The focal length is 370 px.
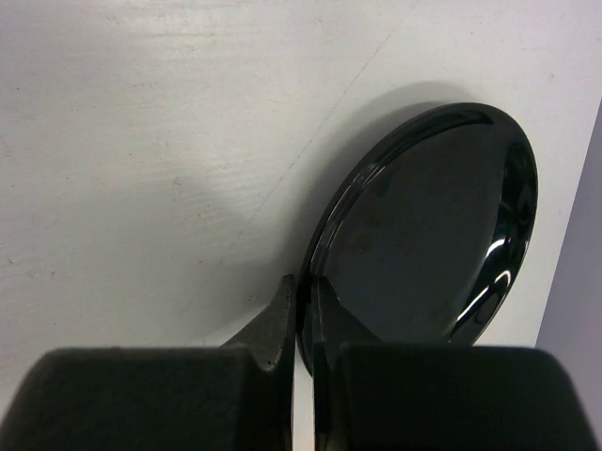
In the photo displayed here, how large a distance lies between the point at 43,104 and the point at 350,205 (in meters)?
0.10

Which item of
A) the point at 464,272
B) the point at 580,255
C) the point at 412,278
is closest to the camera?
the point at 412,278

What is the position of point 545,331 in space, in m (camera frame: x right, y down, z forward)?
(0.217, 0.093, 0.331)

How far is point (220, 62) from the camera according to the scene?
4.46 inches

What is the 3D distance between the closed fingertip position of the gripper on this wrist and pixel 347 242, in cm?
2.6

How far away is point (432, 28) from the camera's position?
0.15m

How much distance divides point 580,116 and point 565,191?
0.05 m

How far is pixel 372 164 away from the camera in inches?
5.69

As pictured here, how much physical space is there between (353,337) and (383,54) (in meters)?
0.11

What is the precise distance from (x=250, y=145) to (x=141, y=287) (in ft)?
0.20

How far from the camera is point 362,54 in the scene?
138 mm

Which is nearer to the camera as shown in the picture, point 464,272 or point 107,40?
point 107,40

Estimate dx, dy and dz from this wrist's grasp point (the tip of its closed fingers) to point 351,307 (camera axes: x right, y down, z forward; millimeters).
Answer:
(23, 13, 19)

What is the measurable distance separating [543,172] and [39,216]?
266mm

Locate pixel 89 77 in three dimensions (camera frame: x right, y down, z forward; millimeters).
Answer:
(-57, -40, 97)

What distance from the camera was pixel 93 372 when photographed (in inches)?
1.30

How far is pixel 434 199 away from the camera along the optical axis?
0.17 meters

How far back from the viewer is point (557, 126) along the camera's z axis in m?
0.23

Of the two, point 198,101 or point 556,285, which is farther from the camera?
point 556,285

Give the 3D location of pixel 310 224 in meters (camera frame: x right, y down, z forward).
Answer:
(0.002, -0.002, 0.151)

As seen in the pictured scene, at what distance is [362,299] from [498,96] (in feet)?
0.41

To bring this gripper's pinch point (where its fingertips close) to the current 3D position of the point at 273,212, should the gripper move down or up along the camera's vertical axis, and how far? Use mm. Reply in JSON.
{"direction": "up", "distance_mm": 29}

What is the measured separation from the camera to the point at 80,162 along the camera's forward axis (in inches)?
4.04

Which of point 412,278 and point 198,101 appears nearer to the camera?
point 198,101

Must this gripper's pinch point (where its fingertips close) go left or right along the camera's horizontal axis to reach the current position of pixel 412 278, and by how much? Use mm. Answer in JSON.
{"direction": "right", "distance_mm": 55}

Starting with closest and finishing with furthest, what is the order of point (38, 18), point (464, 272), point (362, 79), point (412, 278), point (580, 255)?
point (38, 18)
point (362, 79)
point (412, 278)
point (464, 272)
point (580, 255)

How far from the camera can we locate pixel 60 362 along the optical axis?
0.03 metres
